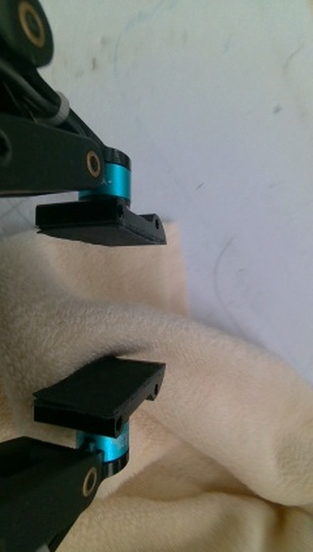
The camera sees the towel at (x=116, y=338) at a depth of 4 in.
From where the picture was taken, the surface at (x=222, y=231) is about 7 in away.
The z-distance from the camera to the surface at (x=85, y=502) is 3 in.
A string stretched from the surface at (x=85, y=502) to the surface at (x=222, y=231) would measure 6 in.
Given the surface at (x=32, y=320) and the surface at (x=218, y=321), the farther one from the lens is the surface at (x=218, y=321).
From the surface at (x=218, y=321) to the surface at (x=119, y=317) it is 4 in.
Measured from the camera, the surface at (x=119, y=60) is 6 in away.
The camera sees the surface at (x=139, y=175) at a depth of 6 in.
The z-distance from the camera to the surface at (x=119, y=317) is 4 in.
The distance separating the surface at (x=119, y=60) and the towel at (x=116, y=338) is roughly 6 in.
